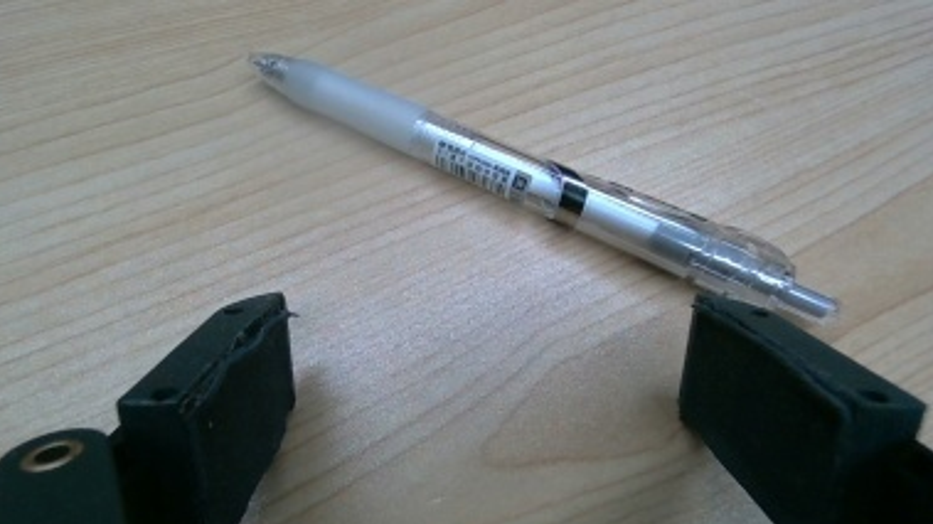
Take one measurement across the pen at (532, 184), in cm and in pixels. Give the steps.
Real size: about 14.7 cm
Edge pixels: (261, 78), (838, 305)
Size in the image = sqrt((838 - 261)^2 + (305 - 78)^2) = 620 px
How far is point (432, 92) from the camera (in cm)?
14.7
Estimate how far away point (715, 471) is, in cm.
10.0
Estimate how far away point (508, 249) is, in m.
0.123
